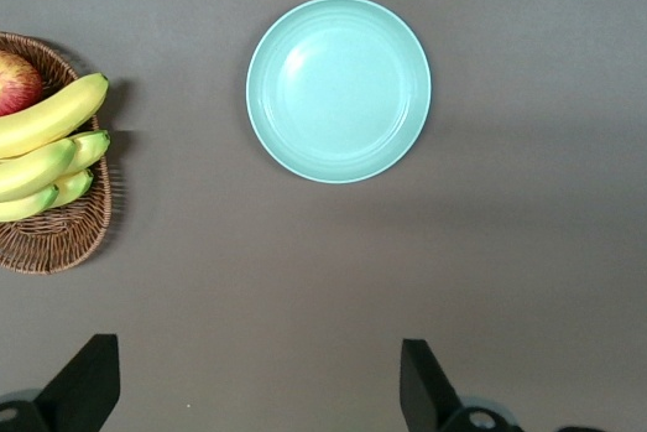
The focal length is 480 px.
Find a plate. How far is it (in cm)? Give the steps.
Position in the image: (339, 88)
Opposite edges: (246, 90), (431, 90)
Size in the image = 431 − 246 = 185 px
Real size ≈ 19.8 cm
Distance from the camera = focal length × real size ÷ size in the image = 480 × 19.8 ÷ 185 = 51.4 cm
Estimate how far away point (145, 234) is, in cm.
59.1
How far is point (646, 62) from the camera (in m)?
0.52
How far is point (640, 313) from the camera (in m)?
0.59
